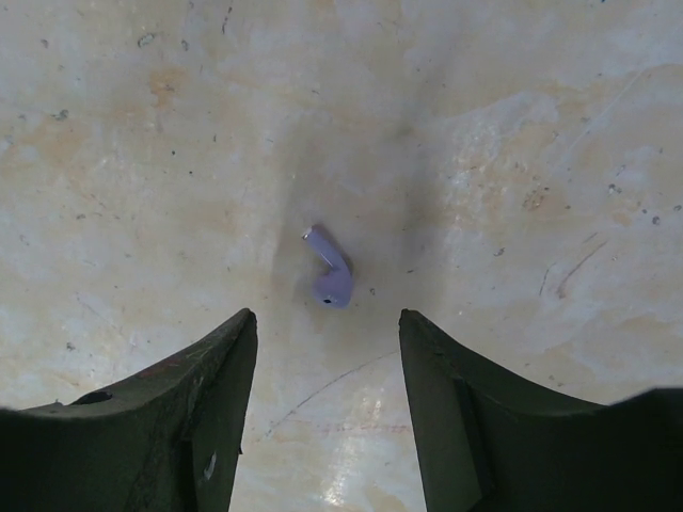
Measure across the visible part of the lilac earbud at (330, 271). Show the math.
Real span ≈ 3.4 cm
Endpoints: (321, 226), (338, 307)
Span in the image = √((338 - 321)² + (307 - 226)²) = 83 px
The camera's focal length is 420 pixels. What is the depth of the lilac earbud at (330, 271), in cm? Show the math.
Depth = focal length · real span / span in the image = 420 · 3.4 / 83 = 17.2 cm
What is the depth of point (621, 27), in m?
0.126
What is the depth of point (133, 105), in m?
0.144
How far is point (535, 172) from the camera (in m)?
0.144
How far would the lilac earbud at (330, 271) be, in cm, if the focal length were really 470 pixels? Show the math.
Depth = focal length · real span / span in the image = 470 · 3.4 / 83 = 19.3 cm
